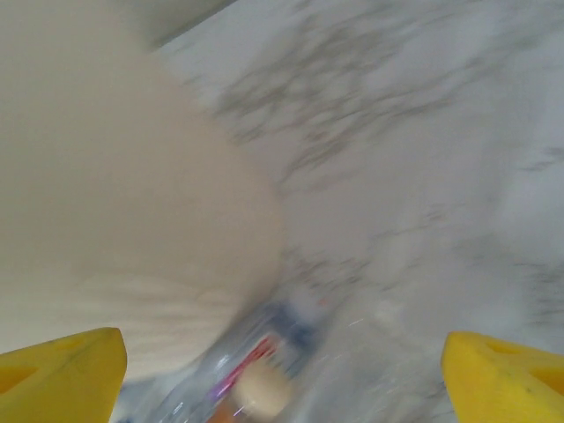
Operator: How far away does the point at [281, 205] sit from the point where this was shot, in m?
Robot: 0.322
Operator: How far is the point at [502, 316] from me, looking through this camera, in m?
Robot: 0.230
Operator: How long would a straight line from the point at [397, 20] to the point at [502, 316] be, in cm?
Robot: 28.0
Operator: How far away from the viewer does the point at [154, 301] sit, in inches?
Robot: 6.8
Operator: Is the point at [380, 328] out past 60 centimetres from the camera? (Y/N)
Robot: N.
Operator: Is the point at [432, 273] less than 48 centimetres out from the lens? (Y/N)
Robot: Y.
